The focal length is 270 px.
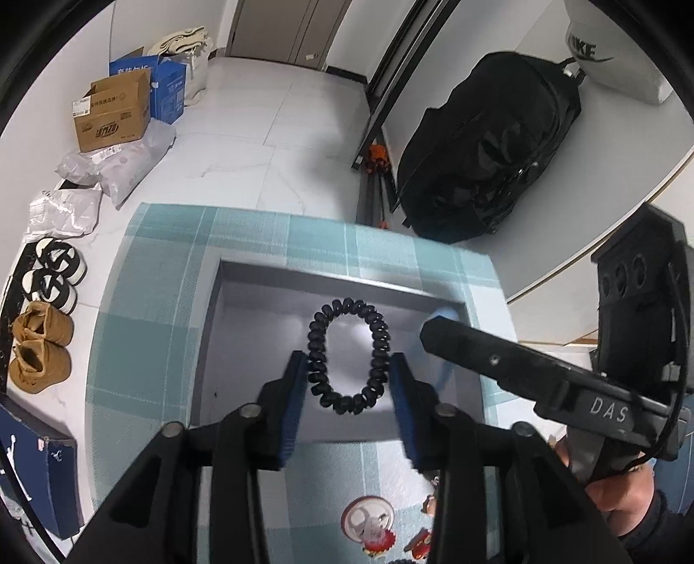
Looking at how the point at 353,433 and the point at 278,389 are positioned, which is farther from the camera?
the point at 353,433

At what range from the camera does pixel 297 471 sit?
154mm

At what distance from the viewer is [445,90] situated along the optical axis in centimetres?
66.6

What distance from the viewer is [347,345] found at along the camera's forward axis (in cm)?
20.7

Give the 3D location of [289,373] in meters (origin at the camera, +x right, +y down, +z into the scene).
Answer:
(-0.023, 0.031, 0.101)

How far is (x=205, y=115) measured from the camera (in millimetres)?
911

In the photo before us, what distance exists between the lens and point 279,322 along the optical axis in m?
0.199

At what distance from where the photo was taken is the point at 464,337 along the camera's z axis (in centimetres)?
11.1

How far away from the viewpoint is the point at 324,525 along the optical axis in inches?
5.41

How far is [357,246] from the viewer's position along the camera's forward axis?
0.877 feet

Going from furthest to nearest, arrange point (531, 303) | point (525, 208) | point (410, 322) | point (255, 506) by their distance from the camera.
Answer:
point (531, 303) → point (525, 208) → point (410, 322) → point (255, 506)

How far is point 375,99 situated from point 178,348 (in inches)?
78.26

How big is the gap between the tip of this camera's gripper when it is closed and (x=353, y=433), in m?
0.081

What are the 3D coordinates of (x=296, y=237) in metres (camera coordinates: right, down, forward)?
(-0.047, -0.055, 0.245)

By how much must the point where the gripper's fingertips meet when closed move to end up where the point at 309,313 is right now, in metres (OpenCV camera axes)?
(-0.028, -0.021, 0.072)

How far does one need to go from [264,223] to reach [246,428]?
8.22 inches

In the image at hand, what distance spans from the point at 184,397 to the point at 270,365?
68 millimetres

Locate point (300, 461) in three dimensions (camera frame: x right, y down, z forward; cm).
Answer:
(-3.2, 11.5, 15.8)

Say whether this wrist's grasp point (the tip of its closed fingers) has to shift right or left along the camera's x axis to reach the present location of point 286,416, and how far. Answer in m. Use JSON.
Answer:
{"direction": "left", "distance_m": 0.019}

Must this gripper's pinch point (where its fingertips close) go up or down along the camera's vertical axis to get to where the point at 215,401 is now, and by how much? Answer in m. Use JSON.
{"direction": "down", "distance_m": 0.037}

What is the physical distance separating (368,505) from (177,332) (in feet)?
0.627

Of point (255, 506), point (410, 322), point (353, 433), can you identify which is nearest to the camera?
point (255, 506)

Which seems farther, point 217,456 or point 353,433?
point 353,433

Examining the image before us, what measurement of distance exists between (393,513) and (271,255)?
24.0 centimetres

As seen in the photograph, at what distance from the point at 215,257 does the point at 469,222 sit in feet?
1.378

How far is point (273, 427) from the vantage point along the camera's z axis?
0.071 metres

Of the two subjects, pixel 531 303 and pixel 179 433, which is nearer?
pixel 179 433
